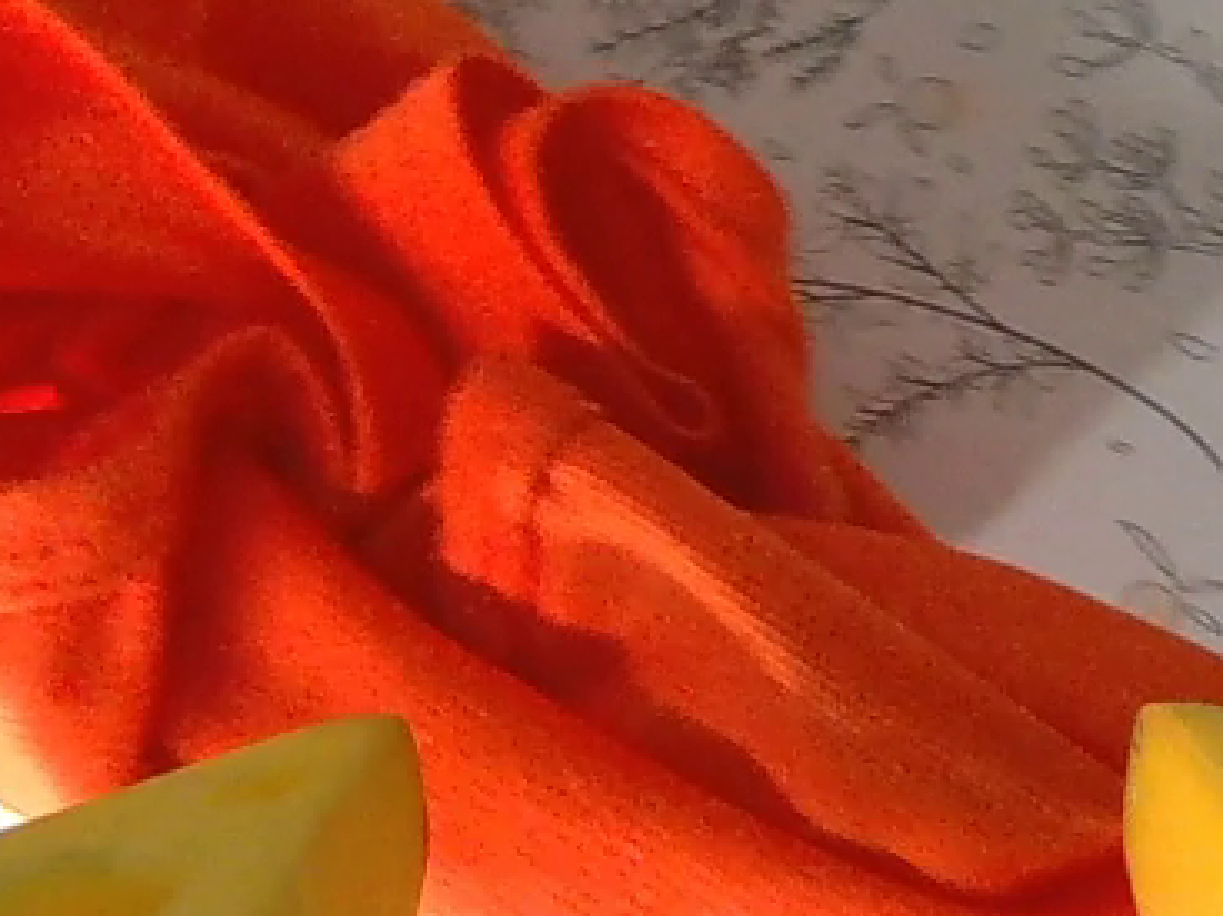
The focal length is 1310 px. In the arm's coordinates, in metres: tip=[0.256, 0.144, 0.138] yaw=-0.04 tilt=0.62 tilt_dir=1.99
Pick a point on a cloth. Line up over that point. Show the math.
Cloth: at (204, 364)
Spot straight below the gripper: (865, 695)
Error right in the picture ≈ -0.072 m
Error up in the picture ≈ 0.032 m
Picture right, in the arm's axes = (cos(yaw), sin(yaw)) = (cos(-0.04), sin(-0.04)) = (0.999, -0.040)
Picture up, in the arm's axes = (-sin(yaw), cos(yaw)) = (0.040, 0.999)
Move = error right * picture right + error up * picture up = -0.072 * (0.999, -0.040) + 0.032 * (0.040, 0.999) = (-0.071, 0.035) m
Goal = tip + move = (0.256, 0.144) + (-0.071, 0.035) = (0.185, 0.179) m
Distance to move = sqrt((-0.071)^2 + 0.035^2) = 0.079 m
Lined up before moving (within 0.02 m)? 0.079 >= 0.02, so no
